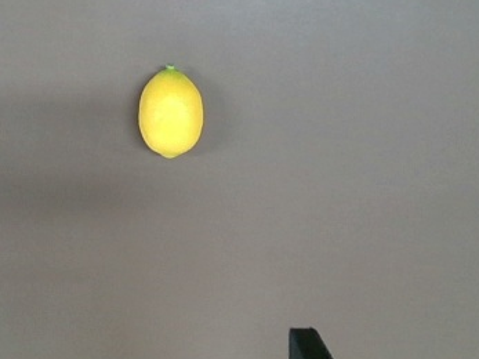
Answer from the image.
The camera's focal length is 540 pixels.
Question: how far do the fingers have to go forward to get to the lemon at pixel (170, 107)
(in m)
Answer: 0.340 meters

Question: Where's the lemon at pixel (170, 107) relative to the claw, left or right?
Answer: right

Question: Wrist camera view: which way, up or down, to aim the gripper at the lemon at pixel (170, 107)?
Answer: up

